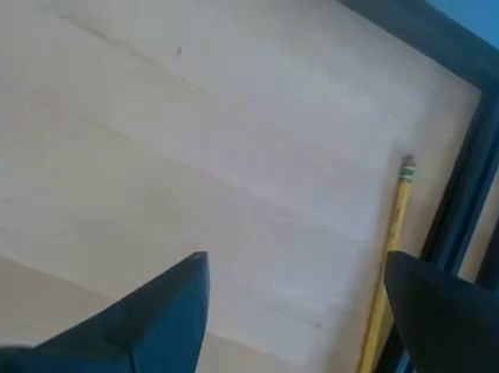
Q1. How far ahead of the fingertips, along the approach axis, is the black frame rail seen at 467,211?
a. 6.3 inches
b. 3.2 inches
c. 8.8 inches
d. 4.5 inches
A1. a. 6.3 inches

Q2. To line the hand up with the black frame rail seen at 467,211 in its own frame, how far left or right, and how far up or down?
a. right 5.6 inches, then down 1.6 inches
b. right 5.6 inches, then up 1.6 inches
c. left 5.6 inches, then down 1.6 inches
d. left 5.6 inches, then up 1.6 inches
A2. a. right 5.6 inches, then down 1.6 inches

